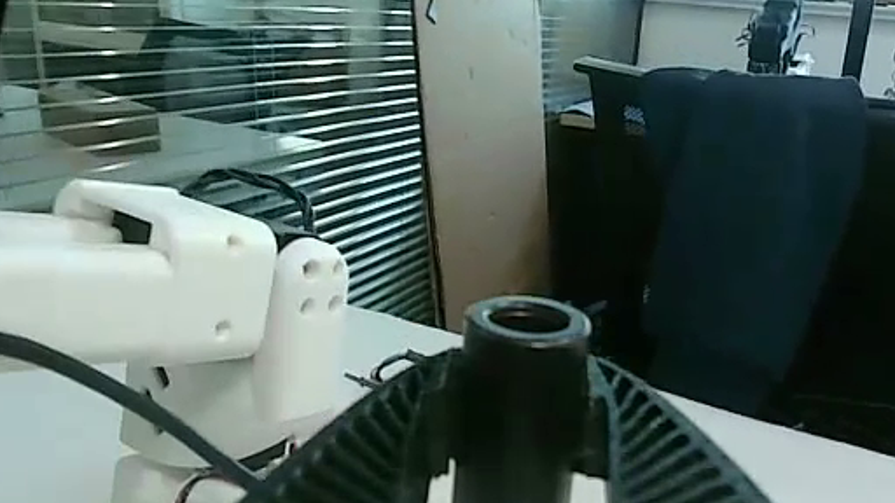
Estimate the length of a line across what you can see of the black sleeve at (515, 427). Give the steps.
True size: about 2.2 cm
Edges: (450, 426), (588, 429)
Size in the image = sqrt((588 - 450)^2 + (429 - 426)^2) = 138 px
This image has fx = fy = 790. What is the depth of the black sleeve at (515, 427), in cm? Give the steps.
Distance from the camera = focal length * true size / size in the image = 790 * 2.2 / 138 = 12.6 cm
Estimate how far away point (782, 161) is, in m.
0.630
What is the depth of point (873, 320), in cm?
71.6
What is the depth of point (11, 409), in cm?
44.5
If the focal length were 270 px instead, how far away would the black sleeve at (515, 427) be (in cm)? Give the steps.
Distance from the camera = focal length * true size / size in the image = 270 * 2.2 / 138 = 4.3 cm
